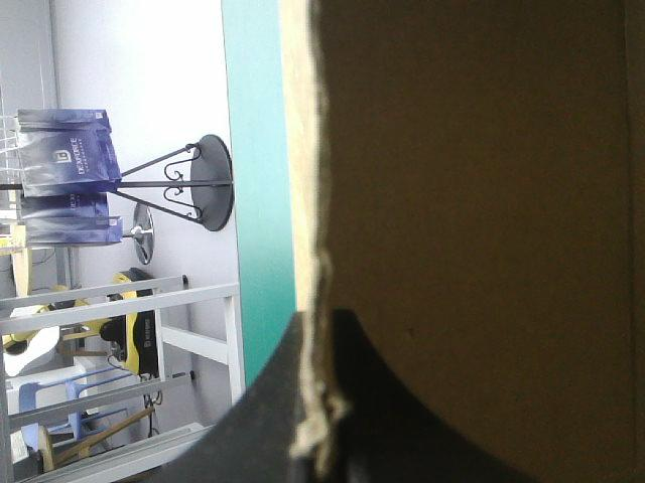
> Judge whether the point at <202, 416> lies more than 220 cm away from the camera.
yes
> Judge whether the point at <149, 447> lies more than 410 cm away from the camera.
no
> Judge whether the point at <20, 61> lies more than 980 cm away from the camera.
no
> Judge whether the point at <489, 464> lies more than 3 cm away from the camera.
yes
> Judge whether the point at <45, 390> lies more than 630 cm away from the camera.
no
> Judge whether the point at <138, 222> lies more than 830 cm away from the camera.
no
